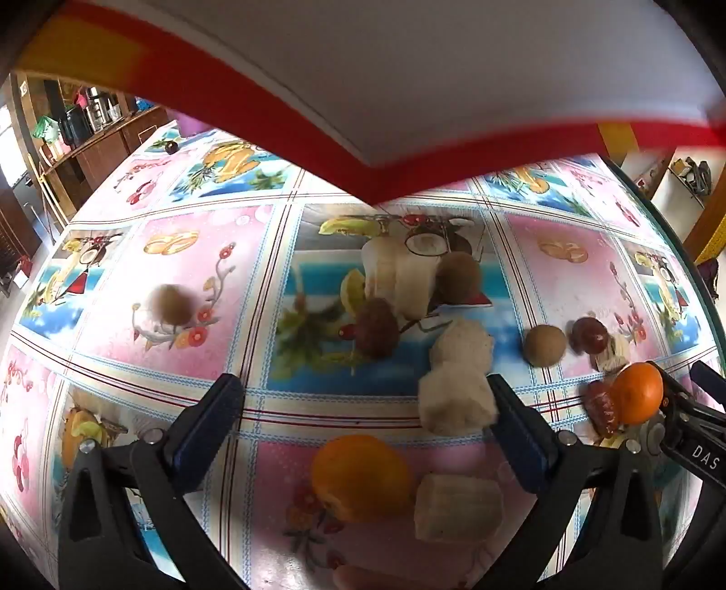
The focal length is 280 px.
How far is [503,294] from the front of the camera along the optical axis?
0.459 ft

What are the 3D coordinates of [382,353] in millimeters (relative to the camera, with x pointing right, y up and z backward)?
(9, -22, -114)

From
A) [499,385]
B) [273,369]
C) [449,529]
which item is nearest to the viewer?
[449,529]

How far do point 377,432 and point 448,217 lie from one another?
14.0 centimetres

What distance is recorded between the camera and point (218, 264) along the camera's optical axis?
0.499 ft

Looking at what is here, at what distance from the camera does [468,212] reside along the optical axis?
0.588ft

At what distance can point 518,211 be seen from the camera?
185 mm

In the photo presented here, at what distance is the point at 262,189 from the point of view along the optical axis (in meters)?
0.196

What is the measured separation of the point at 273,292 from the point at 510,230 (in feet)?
0.522

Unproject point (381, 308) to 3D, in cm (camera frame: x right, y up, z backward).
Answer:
(0.9, -0.4, -12.0)

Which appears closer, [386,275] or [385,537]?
[385,537]

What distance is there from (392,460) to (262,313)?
0.300ft

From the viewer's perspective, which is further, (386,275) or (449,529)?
(386,275)

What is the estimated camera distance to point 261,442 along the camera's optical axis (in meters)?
0.097

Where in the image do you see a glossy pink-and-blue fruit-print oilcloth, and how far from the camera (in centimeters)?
(190,282), 14.4 centimeters

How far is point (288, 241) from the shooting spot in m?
0.161

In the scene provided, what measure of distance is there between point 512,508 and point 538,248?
0.160 meters

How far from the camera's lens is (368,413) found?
0.347ft
